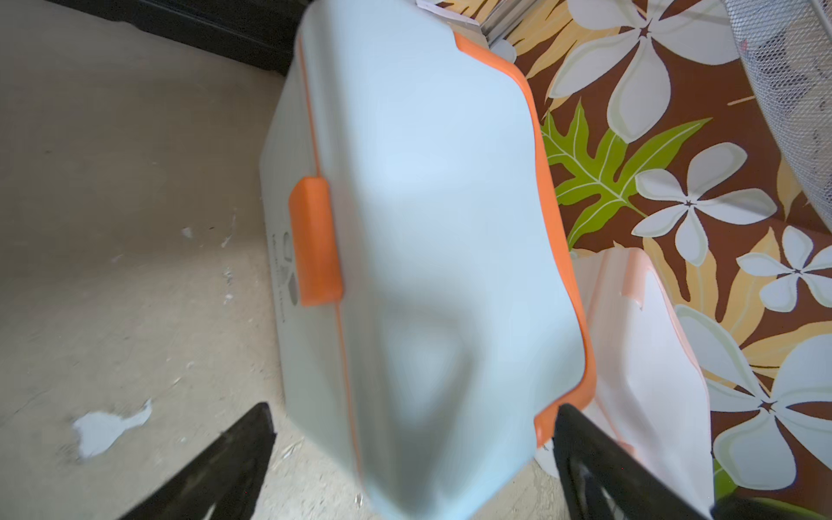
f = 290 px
<question>Planning a pinch grasp on the orange latch near column 310, row 208: how wide is it? Reply in plain English.</question>
<answer>The span of the orange latch near column 310, row 208 from edge to edge is 1.6 centimetres.</answer>
<question>depth from camera for the orange latch near column 310, row 208
Reply in plain English.</question>
<answer>The orange latch near column 310, row 208 appears at a camera distance of 10.9 centimetres.</answer>
<question>how big is the orange latch near column 310, row 208 lengthwise
Reply in plain English.</question>
<answer>Lengthwise, the orange latch near column 310, row 208 comes in at around 4.5 centimetres.</answer>
